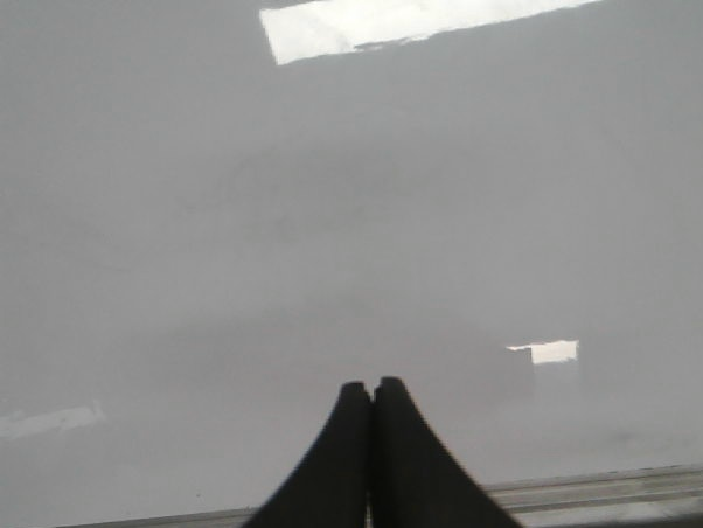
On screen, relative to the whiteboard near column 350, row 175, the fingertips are lower.
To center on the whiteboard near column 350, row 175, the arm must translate left.
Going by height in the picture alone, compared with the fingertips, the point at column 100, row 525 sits lower.
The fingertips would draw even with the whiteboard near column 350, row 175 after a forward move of 5.5 inches.
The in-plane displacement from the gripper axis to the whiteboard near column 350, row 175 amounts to 0.4 inches left and 0.9 inches up.
